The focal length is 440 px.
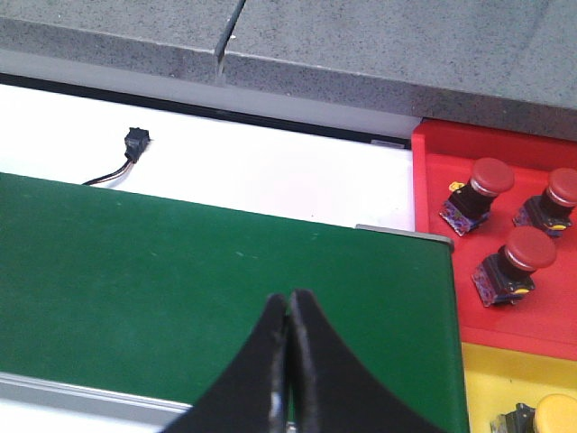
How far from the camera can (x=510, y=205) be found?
0.47 meters

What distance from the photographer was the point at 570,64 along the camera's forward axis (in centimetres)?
47.8

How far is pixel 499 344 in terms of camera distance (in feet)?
1.12

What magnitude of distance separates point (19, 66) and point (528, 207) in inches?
22.40

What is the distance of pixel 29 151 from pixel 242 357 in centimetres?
47.5

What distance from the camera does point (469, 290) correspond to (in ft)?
1.32

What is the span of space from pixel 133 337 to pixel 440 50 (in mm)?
408

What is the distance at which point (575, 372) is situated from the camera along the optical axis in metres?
0.35

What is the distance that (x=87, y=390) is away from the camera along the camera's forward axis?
10.61 inches

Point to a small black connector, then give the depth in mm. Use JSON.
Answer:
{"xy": [135, 141], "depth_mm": 473}

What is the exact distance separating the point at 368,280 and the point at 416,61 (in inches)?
9.96

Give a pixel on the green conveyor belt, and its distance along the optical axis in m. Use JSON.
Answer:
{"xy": [181, 290], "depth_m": 0.311}

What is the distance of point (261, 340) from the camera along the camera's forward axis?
8.7 centimetres

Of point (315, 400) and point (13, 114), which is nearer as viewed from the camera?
point (315, 400)

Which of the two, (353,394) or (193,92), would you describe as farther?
(193,92)

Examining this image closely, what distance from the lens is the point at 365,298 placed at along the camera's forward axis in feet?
1.04

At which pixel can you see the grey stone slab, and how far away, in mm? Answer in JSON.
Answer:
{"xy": [361, 44], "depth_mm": 470}

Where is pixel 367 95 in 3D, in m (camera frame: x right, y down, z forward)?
(0.083, -0.113, 0.454)

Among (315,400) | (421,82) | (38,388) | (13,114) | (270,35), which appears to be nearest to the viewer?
(315,400)

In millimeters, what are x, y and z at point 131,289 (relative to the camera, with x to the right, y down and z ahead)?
(-107, 57, 308)
